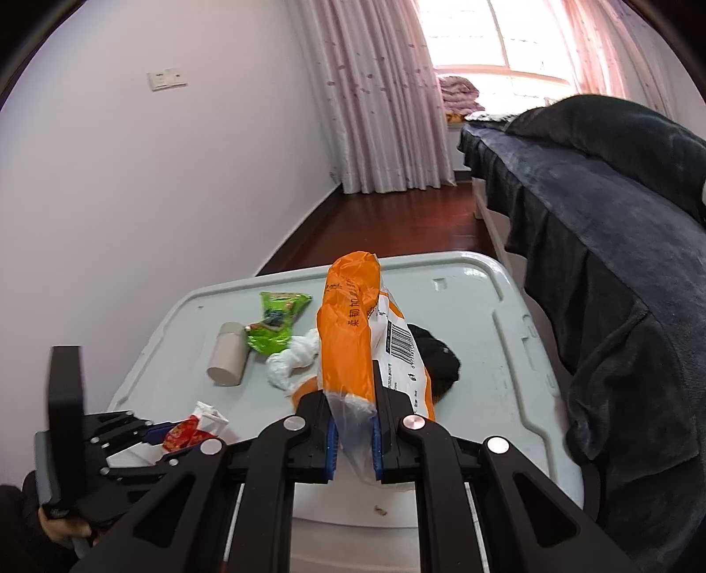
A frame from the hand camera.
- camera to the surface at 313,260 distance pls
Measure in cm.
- Approximately 131.7 cm
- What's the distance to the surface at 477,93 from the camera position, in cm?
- Approximately 137.0 cm
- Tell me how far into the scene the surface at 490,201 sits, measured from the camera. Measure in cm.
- Approximately 60.1 cm
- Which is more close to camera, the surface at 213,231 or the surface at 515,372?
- The surface at 515,372
